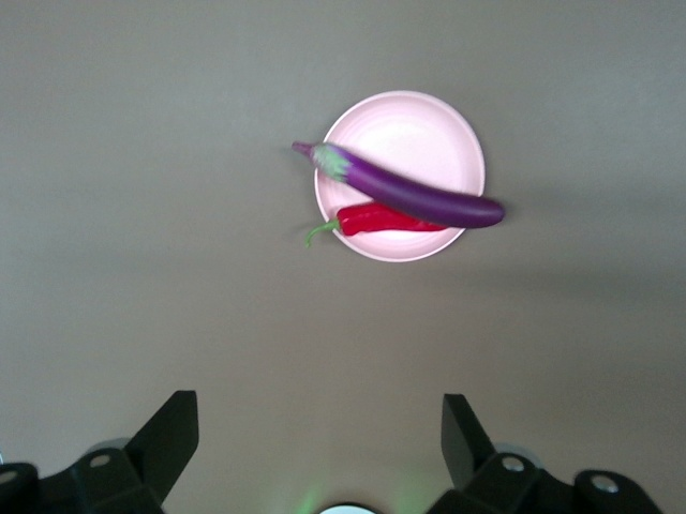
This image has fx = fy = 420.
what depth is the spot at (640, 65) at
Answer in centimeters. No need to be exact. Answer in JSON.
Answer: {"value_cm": 45}
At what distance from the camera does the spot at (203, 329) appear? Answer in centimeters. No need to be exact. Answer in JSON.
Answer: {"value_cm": 62}
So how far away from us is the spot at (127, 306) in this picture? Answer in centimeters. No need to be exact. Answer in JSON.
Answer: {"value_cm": 62}
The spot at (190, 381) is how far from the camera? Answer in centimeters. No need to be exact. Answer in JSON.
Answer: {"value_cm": 65}
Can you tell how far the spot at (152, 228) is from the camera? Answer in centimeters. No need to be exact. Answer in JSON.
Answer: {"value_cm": 58}
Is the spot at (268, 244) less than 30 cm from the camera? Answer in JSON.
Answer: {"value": false}
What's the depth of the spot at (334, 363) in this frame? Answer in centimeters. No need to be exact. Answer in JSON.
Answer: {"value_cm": 60}
